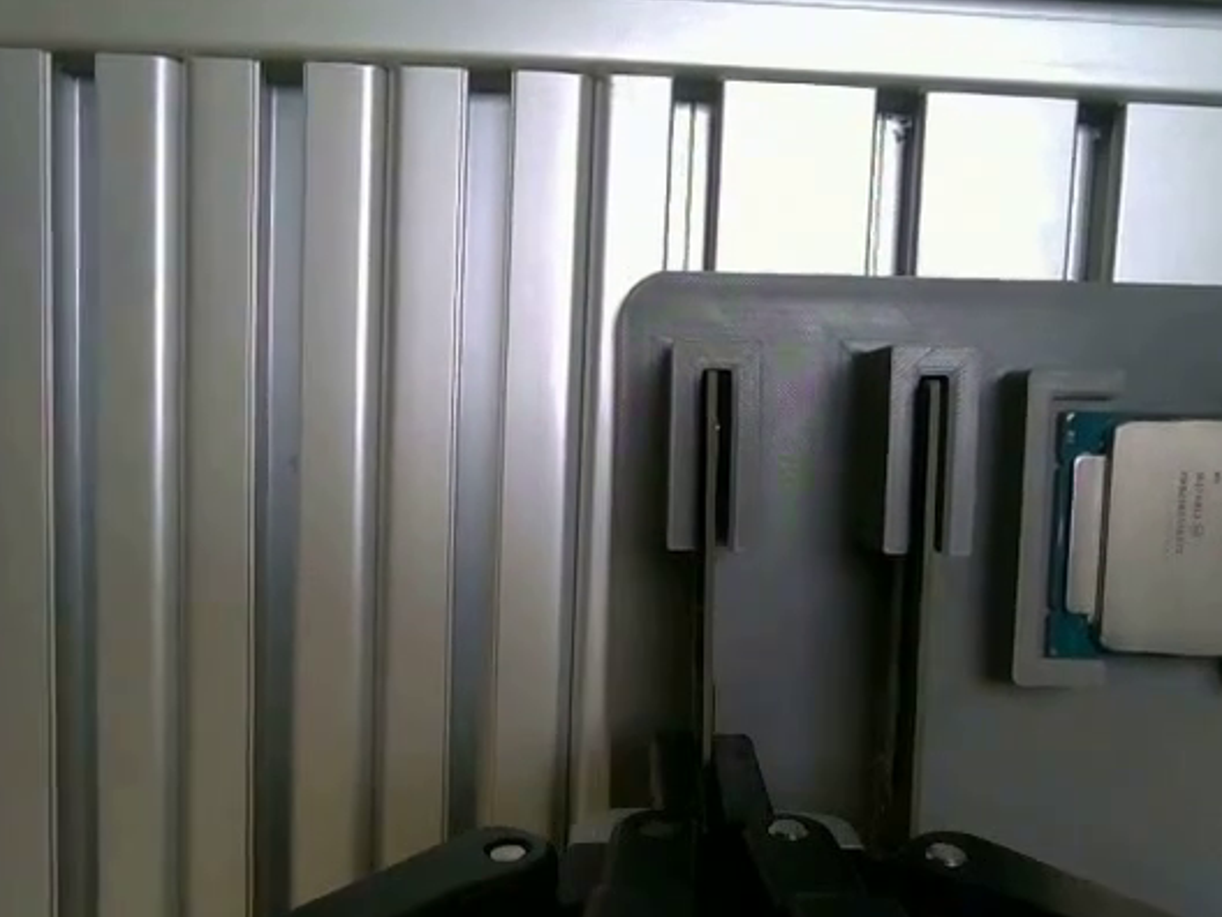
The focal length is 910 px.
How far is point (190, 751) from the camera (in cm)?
17.9
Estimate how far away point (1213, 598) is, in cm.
16.2
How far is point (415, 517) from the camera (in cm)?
17.8
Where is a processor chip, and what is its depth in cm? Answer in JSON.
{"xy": [1197, 519], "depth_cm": 16.1}
